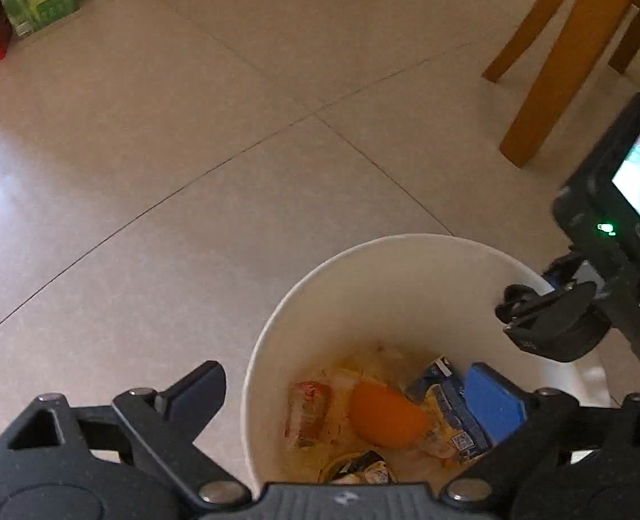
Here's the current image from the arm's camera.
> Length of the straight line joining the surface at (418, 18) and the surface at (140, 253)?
0.872 meters
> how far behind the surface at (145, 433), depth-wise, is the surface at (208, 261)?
0.497 meters
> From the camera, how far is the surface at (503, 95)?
0.796 meters
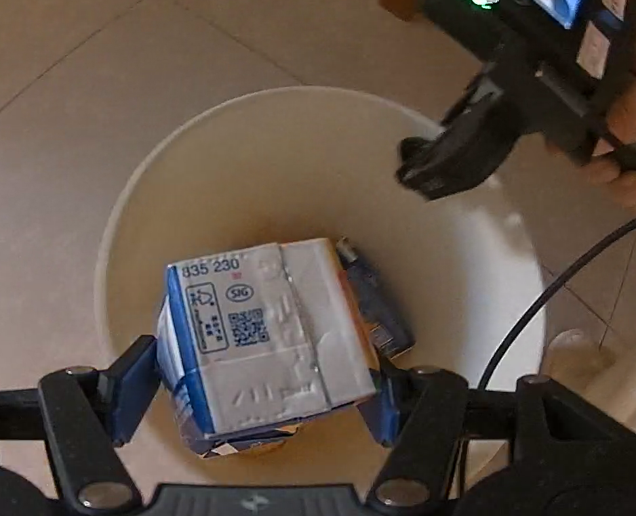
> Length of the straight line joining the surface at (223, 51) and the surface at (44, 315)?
0.382 meters
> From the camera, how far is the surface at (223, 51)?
0.589 meters
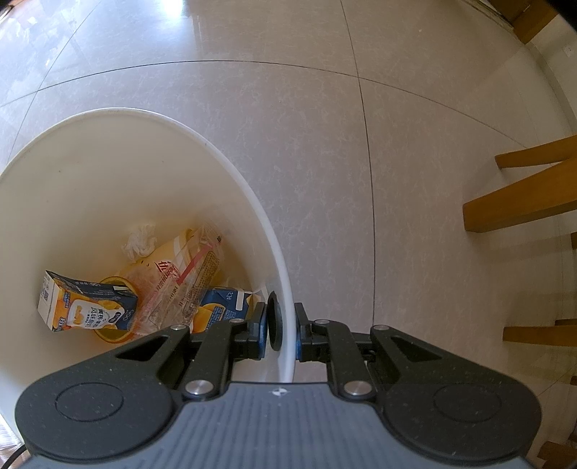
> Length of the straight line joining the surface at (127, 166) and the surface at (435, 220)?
0.456 meters
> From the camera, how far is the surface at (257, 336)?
0.093 meters
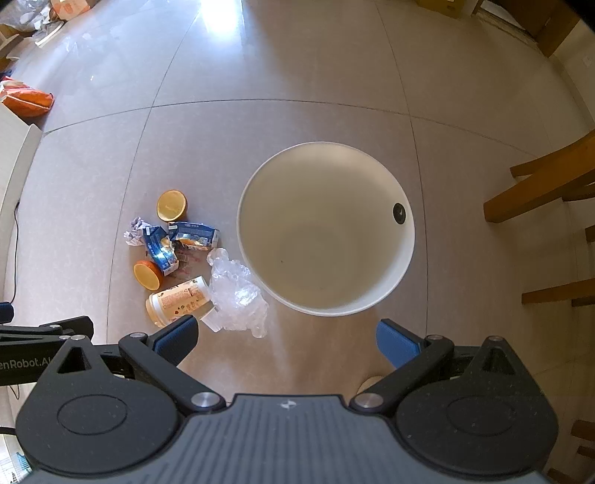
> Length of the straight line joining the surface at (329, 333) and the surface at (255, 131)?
0.455 meters
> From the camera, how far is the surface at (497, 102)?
0.677 meters
